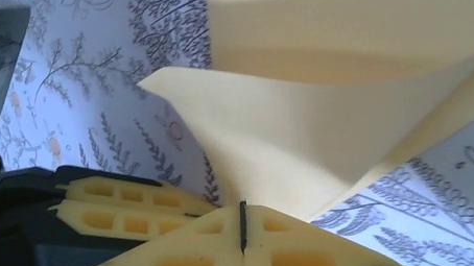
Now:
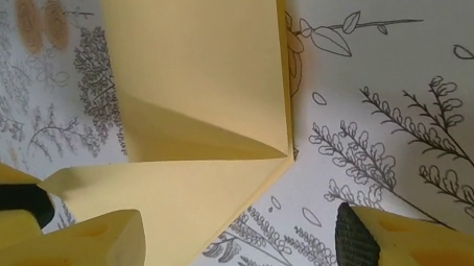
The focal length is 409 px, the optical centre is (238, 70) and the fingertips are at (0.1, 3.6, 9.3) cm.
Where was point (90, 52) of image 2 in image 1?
out of view
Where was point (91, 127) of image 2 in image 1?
[142, 61]
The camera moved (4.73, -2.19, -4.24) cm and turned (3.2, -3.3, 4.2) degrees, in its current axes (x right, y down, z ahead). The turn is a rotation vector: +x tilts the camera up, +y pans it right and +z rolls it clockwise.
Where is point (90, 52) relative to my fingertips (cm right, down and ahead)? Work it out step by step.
Same point in image 1: out of view, so can't triangulate
Estimated depth ~ 19.7 cm
Right of the camera = (x - centre x) * depth / focal length = (90 - 238) * 19.7 / 409 = -7.1 cm
Down from the camera = (y - centre y) * depth / focal length = (52 - 70) * 19.7 / 409 = -0.9 cm
Offset = (right, down, depth) - fingertips = (-7.1, -0.9, 19.7) - (0.1, 3.6, 9.3) = (-7.2, -4.5, 10.4) cm
Between the fingers? no
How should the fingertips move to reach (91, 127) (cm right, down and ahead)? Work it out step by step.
Same point in image 1: (142, 61)
Lens distortion: small
Without the rotation = (142, 61) rotated by (-3.2, 3.3, -4.2) degrees = (167, 90)
Disparity in x = 167 - 91 = 76 px
Pixels from centre = 167 - 238 = -71 px
Depth = (focal length * move right - pixels from centre * move ahead) / disparity = (409 * 4.73 - (-71) * (-4.24)) / 76 = (1934.57 - 301.04) / 76 = 1633.53 / 76 = 21.5 cm
Right of the camera = (x - centre x) * depth / focal length = (91 - 238) * 21.5 / 409 = -7.7 cm
Down from the camera = (y - centre y) * depth / focal length = (127 - 70) * 21.5 / 409 = 3.0 cm
Offset = (right, down, depth) - fingertips = (-7.7, 3.0, 21.5) - (0.1, 3.6, 9.3) = (-7.8, -0.6, 12.2) cm
Between the fingers? no
